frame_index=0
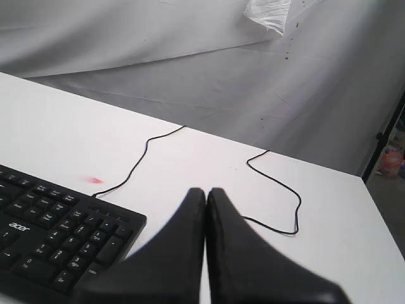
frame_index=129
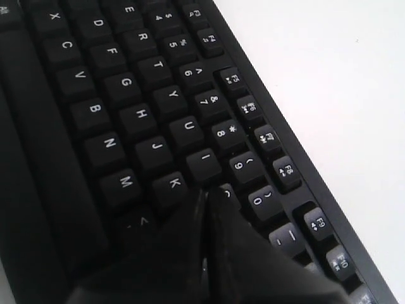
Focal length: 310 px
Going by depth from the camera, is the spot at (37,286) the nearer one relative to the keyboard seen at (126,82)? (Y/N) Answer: Y
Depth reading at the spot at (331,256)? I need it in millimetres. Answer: Approximately 147 mm.
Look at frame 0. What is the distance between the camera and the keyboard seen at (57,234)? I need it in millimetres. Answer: About 331 mm from the camera.
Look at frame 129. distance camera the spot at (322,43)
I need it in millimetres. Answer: It's roughly 245 mm from the lens.
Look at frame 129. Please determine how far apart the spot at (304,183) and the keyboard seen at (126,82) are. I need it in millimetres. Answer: Just about 103 mm.
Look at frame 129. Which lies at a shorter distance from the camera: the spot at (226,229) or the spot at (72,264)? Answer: Going with the spot at (226,229).
